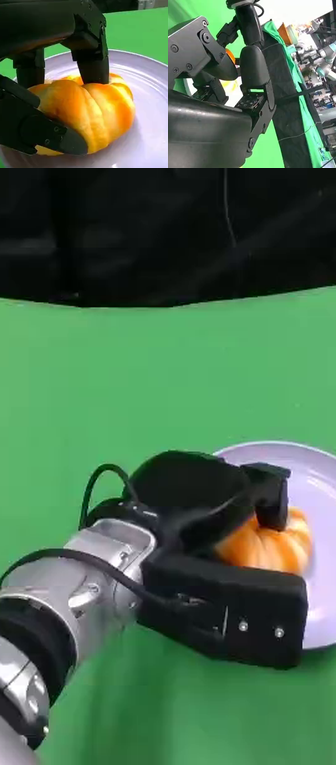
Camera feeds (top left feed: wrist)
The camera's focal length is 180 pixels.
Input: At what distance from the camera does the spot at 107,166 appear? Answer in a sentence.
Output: Along the camera's viewing axis, the spot at 107,166 is 140 mm out.
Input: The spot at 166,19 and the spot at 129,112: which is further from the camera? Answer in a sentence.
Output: Seen from the camera, of the spot at 166,19 and the spot at 129,112 the further one is the spot at 166,19.
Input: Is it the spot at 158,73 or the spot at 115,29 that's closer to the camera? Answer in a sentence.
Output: In the comparison between the spot at 158,73 and the spot at 115,29, the closer to the camera is the spot at 158,73.
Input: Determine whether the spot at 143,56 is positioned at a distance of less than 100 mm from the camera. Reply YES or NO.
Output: NO.
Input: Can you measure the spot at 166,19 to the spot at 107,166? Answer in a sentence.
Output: The spot at 107,166 lies at a distance from the spot at 166,19 of about 385 mm.
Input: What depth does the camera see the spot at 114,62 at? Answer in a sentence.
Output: From the lens, the spot at 114,62 is about 251 mm away.
